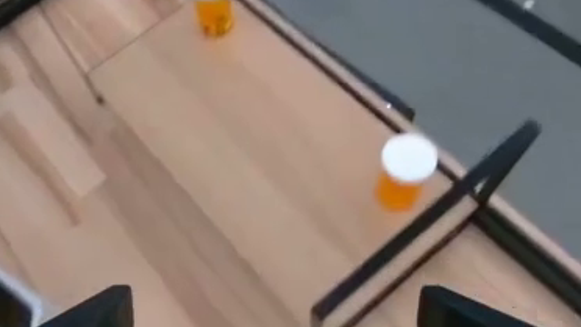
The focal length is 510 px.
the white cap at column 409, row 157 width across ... 1.7 inches
